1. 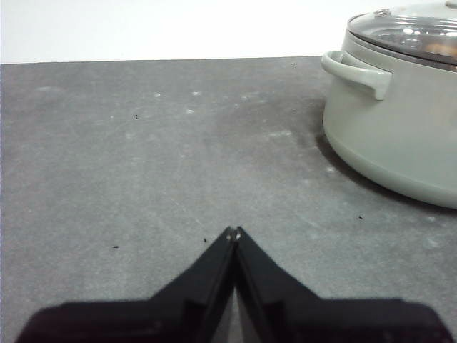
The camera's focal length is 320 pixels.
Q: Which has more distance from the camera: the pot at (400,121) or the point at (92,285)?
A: the pot at (400,121)
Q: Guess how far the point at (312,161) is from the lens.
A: 15 inches
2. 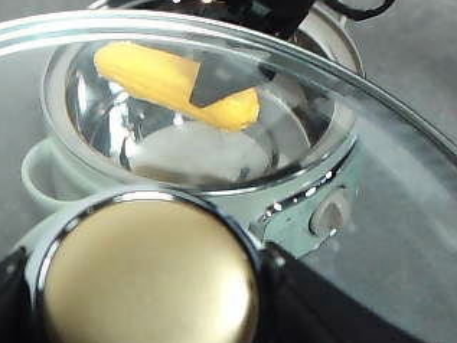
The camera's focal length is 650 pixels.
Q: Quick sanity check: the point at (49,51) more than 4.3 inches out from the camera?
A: yes
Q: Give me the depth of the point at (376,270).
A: 20 inches
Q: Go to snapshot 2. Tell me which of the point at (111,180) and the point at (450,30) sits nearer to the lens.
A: the point at (111,180)
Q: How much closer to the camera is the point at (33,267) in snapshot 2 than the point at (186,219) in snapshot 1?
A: 7 inches
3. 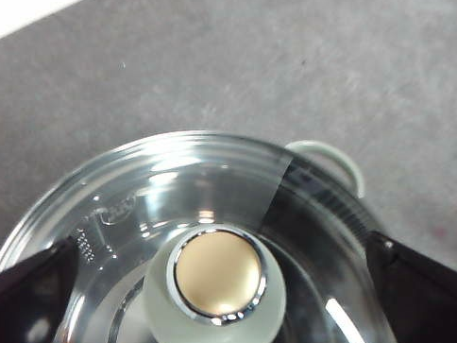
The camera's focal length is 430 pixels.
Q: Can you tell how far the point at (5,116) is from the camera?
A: 19 inches
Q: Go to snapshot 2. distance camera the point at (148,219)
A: 4 inches
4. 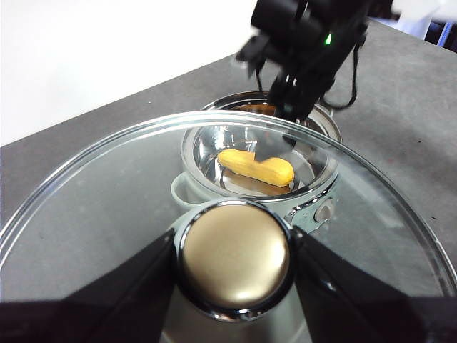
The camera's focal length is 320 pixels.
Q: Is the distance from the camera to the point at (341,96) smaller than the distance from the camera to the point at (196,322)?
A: no
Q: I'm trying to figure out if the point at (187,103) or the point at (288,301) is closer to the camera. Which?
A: the point at (288,301)
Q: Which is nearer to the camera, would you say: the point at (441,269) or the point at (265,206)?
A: the point at (265,206)
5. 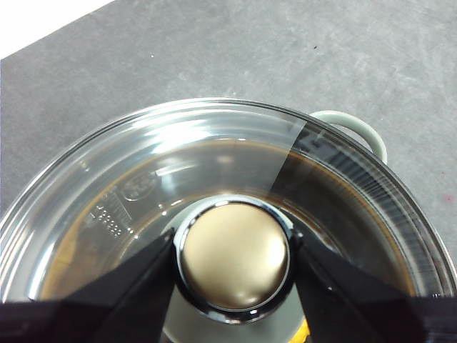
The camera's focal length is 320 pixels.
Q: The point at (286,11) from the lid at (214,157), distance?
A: 15 inches
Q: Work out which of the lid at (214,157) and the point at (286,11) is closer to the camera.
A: the lid at (214,157)
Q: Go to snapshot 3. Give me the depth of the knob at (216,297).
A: 8 inches
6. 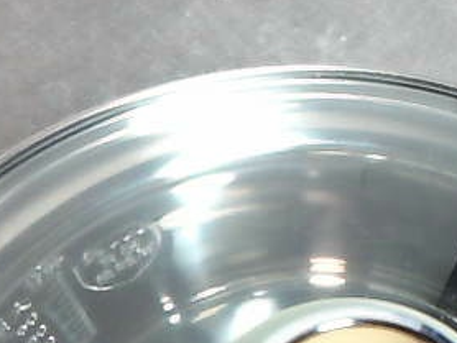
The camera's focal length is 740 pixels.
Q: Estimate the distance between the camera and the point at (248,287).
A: 9 inches
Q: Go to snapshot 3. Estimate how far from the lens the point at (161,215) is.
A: 12 inches
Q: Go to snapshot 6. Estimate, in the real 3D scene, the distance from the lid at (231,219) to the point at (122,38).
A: 8 inches
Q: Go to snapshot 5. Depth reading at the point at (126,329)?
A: 3 inches
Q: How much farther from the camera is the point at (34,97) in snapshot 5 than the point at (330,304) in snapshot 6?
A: 11 inches
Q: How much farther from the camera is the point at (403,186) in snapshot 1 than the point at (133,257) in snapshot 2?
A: 8 inches
